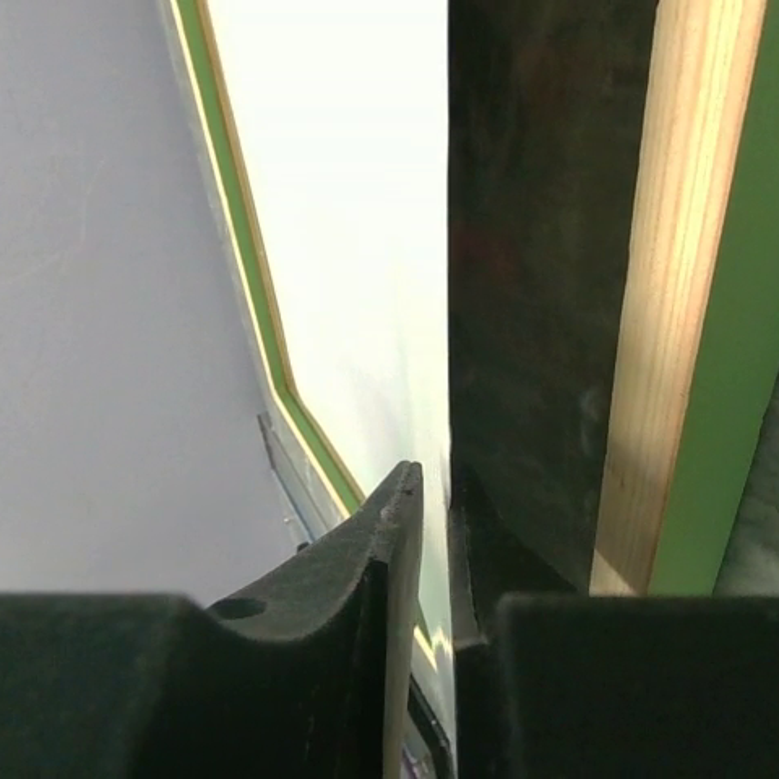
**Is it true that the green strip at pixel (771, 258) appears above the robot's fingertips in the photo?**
Yes.

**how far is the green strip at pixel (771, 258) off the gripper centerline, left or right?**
Roughly 4.6 centimetres to the right for the green strip at pixel (771, 258).

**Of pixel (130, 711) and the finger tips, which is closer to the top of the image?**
The finger tips are closer to the top edge than pixel (130, 711).

